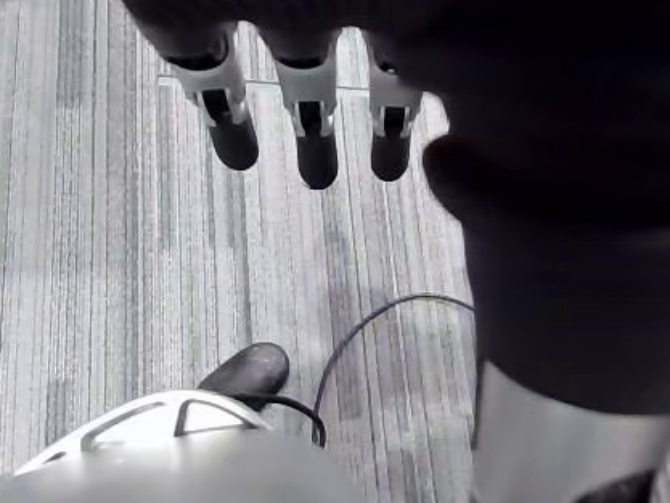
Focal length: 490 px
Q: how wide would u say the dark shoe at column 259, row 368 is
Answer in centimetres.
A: 5 centimetres
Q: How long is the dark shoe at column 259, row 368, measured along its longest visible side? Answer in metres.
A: 0.08 metres
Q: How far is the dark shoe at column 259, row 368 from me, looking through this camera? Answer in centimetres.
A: 59 centimetres
